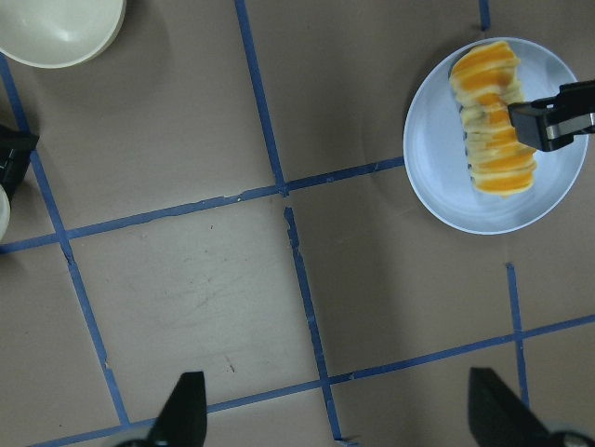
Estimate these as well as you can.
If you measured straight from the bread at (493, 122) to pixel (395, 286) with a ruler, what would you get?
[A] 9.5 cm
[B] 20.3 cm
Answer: [B] 20.3 cm
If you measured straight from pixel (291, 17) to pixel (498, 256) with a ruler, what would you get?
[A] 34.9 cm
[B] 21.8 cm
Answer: [A] 34.9 cm
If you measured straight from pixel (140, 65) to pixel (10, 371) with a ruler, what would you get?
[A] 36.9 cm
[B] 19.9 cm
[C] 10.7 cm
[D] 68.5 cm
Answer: [A] 36.9 cm
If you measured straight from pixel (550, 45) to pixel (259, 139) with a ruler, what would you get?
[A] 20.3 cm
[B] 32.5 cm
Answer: [B] 32.5 cm
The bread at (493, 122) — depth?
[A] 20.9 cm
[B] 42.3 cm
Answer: [B] 42.3 cm
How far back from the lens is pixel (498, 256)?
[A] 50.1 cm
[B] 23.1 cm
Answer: [A] 50.1 cm
